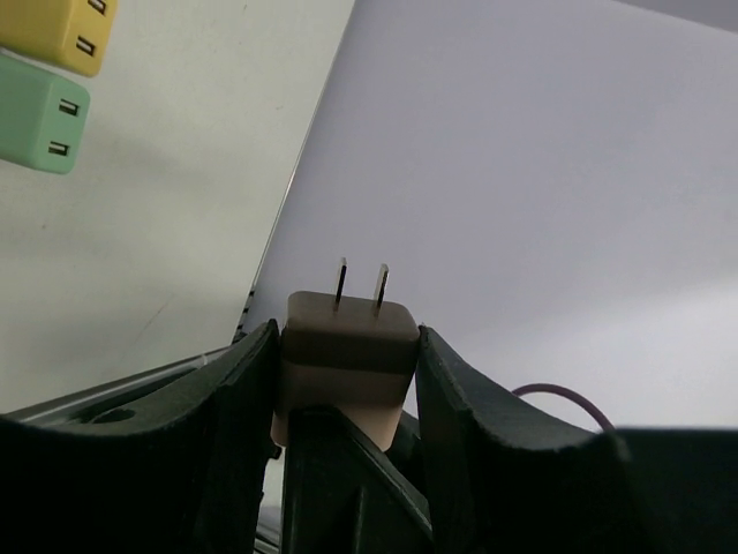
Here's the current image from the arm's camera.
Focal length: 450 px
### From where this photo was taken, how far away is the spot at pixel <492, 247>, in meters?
0.722 m

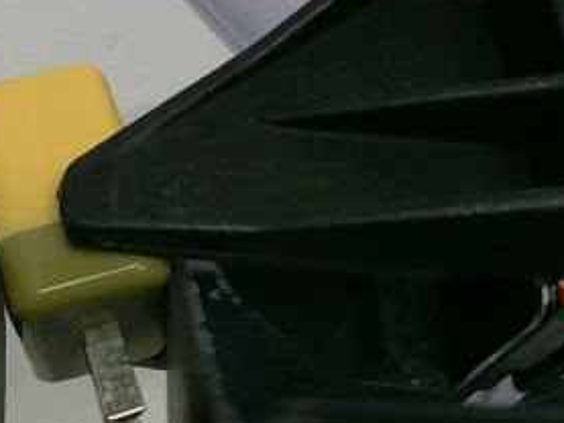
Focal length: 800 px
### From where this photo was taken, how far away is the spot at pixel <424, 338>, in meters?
0.175 m

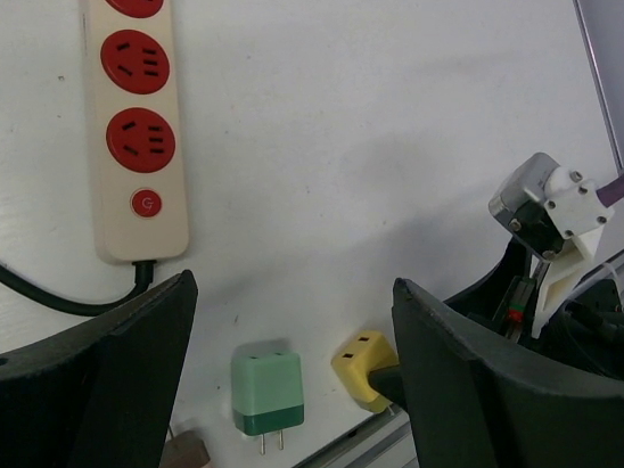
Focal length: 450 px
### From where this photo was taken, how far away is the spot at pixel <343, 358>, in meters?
0.319 m

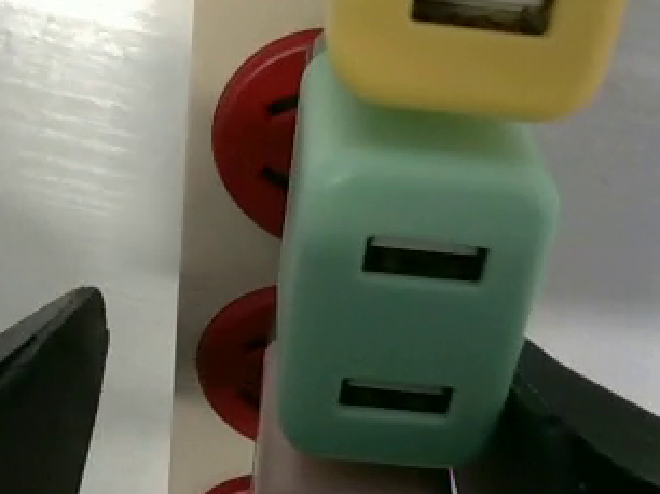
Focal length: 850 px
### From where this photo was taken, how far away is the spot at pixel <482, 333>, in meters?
0.091 m

